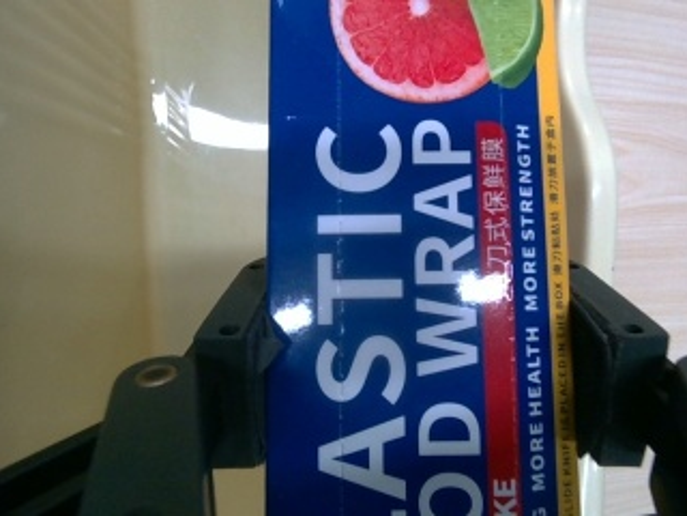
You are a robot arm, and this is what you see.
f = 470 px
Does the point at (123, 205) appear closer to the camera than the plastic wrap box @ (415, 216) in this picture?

No.

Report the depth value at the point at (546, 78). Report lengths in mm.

84 mm.

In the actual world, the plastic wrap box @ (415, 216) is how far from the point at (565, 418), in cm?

4.4 cm.

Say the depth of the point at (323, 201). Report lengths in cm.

8.3 cm.

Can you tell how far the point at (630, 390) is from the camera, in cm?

7.2 cm.

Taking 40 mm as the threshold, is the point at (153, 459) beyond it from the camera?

Yes.

